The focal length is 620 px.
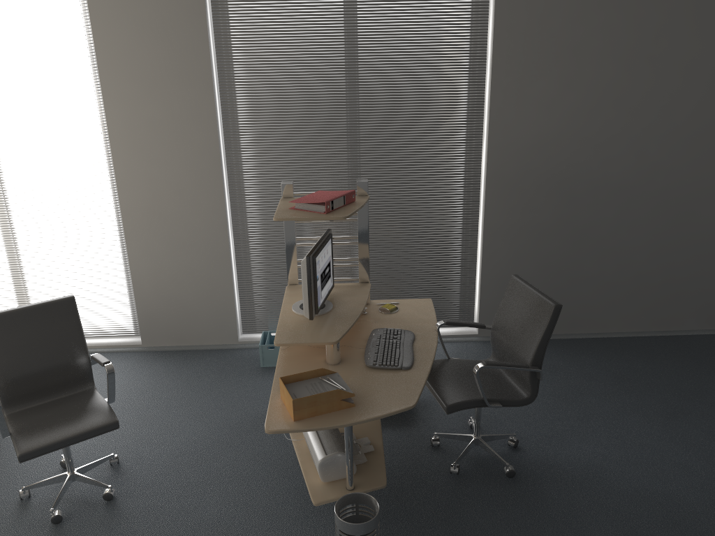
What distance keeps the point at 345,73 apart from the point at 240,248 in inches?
62.1

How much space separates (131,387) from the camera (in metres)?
4.60

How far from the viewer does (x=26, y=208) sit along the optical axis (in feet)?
15.7

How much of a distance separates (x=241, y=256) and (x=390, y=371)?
6.91 feet

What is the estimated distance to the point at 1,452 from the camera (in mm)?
3898

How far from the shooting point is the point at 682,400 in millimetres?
4282

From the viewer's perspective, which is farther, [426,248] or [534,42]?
[426,248]

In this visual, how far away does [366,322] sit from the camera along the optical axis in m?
3.86

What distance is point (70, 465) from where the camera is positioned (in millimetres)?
3485

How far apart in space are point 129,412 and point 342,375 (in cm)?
186

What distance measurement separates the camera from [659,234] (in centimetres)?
492

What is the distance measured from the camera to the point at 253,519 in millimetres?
3305

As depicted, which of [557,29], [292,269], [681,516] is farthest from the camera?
[557,29]

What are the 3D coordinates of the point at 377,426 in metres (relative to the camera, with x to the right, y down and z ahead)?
(0.12, 0.92, 3.59)

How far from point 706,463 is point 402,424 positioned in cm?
182

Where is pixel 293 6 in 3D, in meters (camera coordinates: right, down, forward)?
(-0.45, -1.83, 4.34)

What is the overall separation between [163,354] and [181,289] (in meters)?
0.57

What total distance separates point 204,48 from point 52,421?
2649 mm

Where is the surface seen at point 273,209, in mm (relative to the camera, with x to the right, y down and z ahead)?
(-657, -455, 4836)

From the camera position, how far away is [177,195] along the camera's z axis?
15.5 ft

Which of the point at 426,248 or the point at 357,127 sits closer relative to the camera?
the point at 357,127

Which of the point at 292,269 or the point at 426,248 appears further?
the point at 426,248

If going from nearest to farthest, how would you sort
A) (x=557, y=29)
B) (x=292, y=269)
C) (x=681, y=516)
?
(x=681, y=516), (x=292, y=269), (x=557, y=29)
